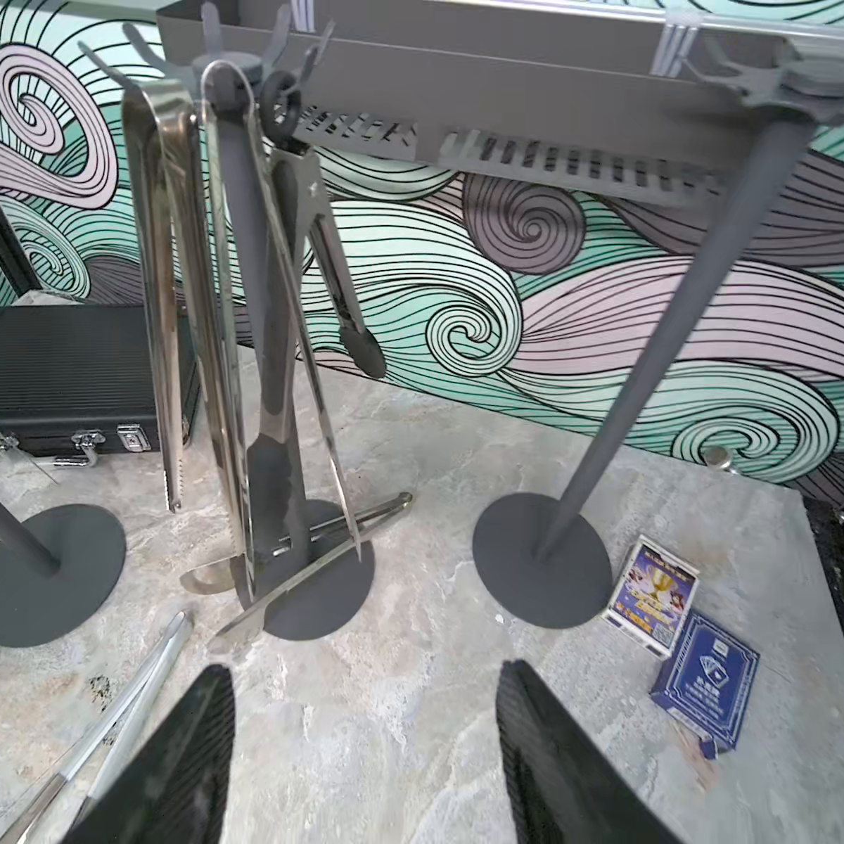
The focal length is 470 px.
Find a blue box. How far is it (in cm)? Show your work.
Position in the image: (702, 690)
Opposite edges: (688, 727), (735, 637)
Span in pixels = sqrt((735 - 688)^2 + (727 - 637)^2) = 102 px
Real span ≈ 9.4 cm
Depth = focal length * real span / span in pixels = 470 * 9.4 / 102 = 43.3 cm
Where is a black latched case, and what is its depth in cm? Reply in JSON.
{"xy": [50, 367], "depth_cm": 57.9}
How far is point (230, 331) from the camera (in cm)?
21.1
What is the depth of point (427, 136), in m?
0.30
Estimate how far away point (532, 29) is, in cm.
33.9
